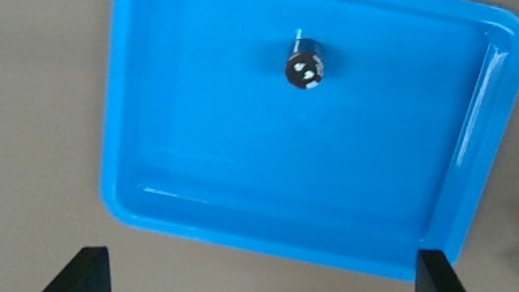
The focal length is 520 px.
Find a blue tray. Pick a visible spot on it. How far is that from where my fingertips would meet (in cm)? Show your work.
Where the fingertips would meet: at (262, 278), depth ≈ 16.4 cm
Blue tray: at (358, 170), depth ≈ 48.2 cm
Forward = object depth - fingertip depth = 48.2 - 16.4 = 31.8 cm
Right of the fingertips ≈ 6.9 cm
Down from the fingertips ≈ 2.0 cm
Distance = sqrt(forward^2 + right^2 + down^2) = sqrt(31.8^2 + 6.9^2 + 2.0^2) = 32.6 cm
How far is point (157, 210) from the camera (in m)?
0.486
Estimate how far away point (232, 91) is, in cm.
46.3
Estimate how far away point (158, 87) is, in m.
0.464
